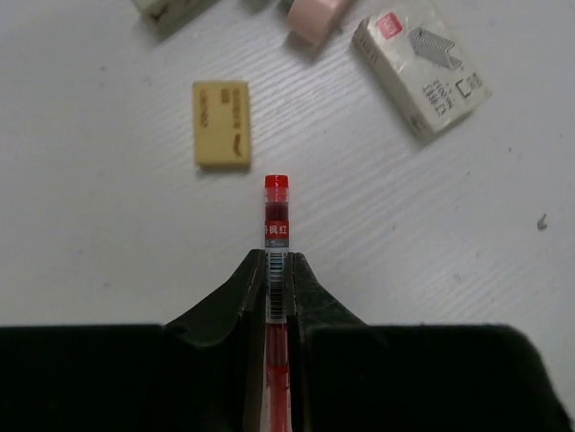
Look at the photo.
Question: What's the distance from my viewpoint to the spot at (516, 21), in centimeters? Roughly is fine.
Answer: around 17 cm

Question: Looking at this photo, what's the depth of the spot at (543, 187), in centimeters? Roughly is fine.
Answer: around 17 cm

Question: Depth reading at the spot at (67, 422), in centimeters? Roughly is fine.
Answer: around 3 cm

Question: Along the viewing direction, how far away is the spot at (7, 114), in centimeters? Roughly is fine.
Answer: around 15 cm

